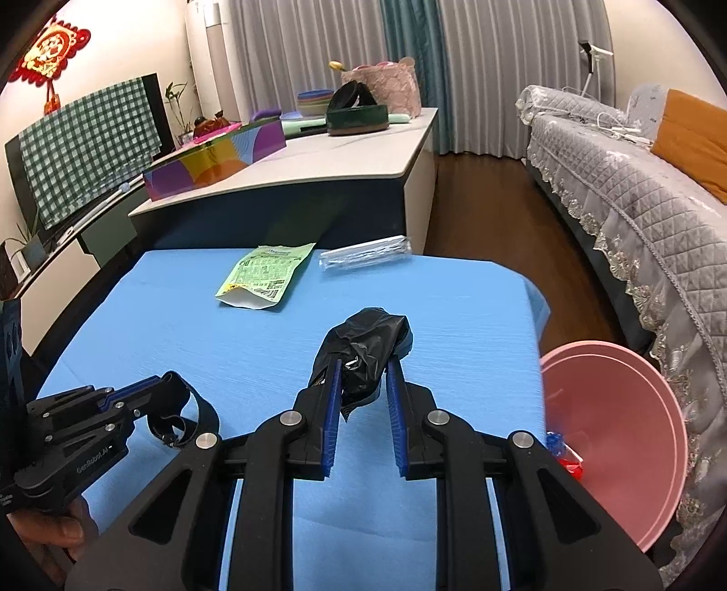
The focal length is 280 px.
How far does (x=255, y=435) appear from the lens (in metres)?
0.07

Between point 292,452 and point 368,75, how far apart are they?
0.88 metres

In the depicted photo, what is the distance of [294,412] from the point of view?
0.08 meters

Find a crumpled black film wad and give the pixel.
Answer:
[364, 342]

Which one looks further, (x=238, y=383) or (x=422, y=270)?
(x=422, y=270)

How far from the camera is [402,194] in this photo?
0.946 feet

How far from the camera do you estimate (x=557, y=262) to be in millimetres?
765

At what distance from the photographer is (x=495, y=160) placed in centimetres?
167.8

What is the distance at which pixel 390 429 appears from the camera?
17.8 centimetres

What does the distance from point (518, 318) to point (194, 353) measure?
325 millimetres

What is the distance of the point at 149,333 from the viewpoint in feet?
0.93

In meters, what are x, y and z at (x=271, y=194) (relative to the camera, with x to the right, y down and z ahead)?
(-0.115, -0.131, 0.323)

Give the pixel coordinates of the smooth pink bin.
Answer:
(626, 433)

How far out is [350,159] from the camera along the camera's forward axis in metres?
0.34

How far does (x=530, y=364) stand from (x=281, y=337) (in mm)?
223

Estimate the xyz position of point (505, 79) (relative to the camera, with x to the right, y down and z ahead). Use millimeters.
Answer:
(976, -1504, 1284)

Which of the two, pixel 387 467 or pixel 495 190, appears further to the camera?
pixel 495 190

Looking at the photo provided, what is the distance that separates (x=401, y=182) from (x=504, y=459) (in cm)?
27.4

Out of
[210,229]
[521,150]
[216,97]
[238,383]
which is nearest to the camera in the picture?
[238,383]
